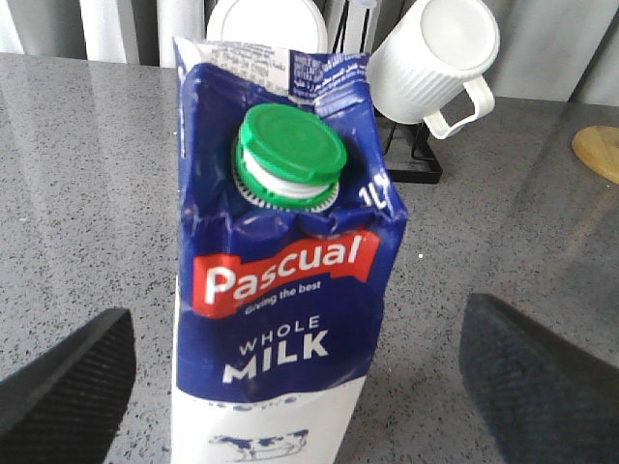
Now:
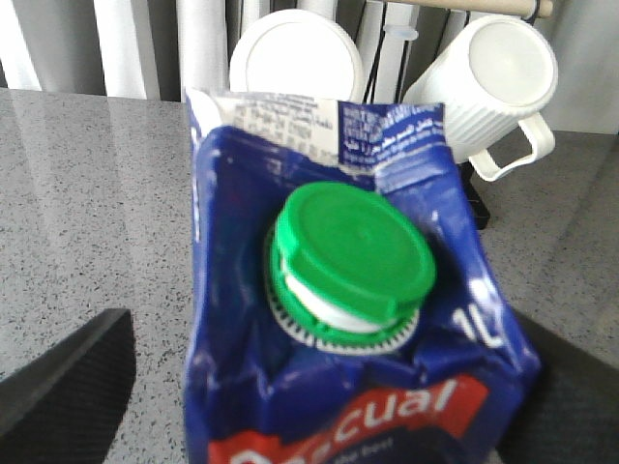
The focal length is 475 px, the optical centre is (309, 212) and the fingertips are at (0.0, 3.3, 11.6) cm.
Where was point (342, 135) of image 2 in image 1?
[293, 76]
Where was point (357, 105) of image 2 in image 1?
[304, 54]
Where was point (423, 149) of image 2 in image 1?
[348, 84]
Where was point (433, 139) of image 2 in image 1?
[356, 77]
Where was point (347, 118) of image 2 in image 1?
[297, 63]
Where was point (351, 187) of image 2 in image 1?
[294, 108]
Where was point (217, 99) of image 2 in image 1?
[197, 44]
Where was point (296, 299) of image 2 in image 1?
[252, 176]
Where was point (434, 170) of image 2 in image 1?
[356, 99]
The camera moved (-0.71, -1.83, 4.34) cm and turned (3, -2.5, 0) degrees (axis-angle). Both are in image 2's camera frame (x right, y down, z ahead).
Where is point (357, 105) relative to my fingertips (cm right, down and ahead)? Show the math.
Match in image 1: (304, 54)
Lens distortion: small
Without the rotation = (304, 54) rotated by (-3, 2.5, 0) degrees = (325, 81)
Disparity in x = 325 - 357 = -32 px
Pixels from centre = 325 - 309 = 16 px
Depth = (focal length * move right - pixels from centre * move ahead) / disparity = (475 * (-0.71) - 16 * 4.34) / (-32) = (-337.25 - 69.44) / (-32) = -406.69 / (-32) = 12.7 cm
Right of the camera = (x - centre x) * depth / focal length = (357 - 309) * 12.7 / 475 = 1.3 cm
Down from the camera = (y - centre y) * depth / focal length = (105 - 212) * 12.7 / 475 = -2.9 cm
From the fingertips = (right, down, depth) - fingertips = (1.3, -2.9, 12.7) - (0.0, 3.3, 11.6) = (1.3, -6.2, 1.1) cm
If I closed now, would that point be between the fingertips? no
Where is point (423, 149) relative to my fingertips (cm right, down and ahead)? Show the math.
Match in image 1: (348, 84)
Lens distortion: small
Without the rotation = (348, 84) rotated by (-3, 2.5, 0) degrees = (368, 110)
Disparity in x = 368 - 423 = -55 px
Pixels from centre = 368 - 309 = 59 px
Depth = (focal length * move right - pixels from centre * move ahead) / disparity = (475 * (-0.71) - 59 * 4.34) / (-55) = (-337.25 - 256.06) / (-55) = -593.31 / (-55) = 10.8 cm
Right of the camera = (x - centre x) * depth / focal length = (423 - 309) * 10.8 / 475 = 2.6 cm
Down from the camera = (y - centre y) * depth / focal length = (149 - 212) * 10.8 / 475 = -1.4 cm
From the fingertips = (right, down, depth) - fingertips = (2.6, -1.4, 10.8) - (0.0, 3.3, 11.6) = (2.6, -4.7, -0.8) cm
If I closed now, would that point be between the fingertips? no
